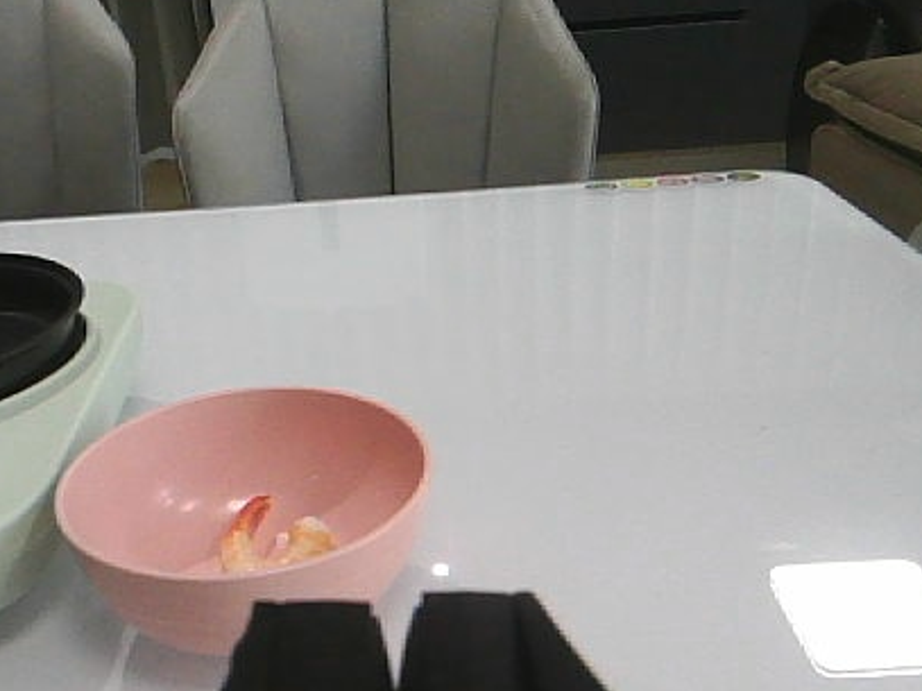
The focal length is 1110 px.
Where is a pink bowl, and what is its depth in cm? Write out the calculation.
Position in the image: (146, 501)
Edges: (87, 569), (425, 444)
Apparent size = √((425 - 87)² + (569 - 444)²) = 360 px
True size ≈ 12.6 cm
Depth = focal length × true size / apparent size = 1110 × 12.6 / 360 = 38.9 cm
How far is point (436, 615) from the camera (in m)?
0.11
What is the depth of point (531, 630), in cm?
10.4
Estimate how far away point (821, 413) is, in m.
0.53
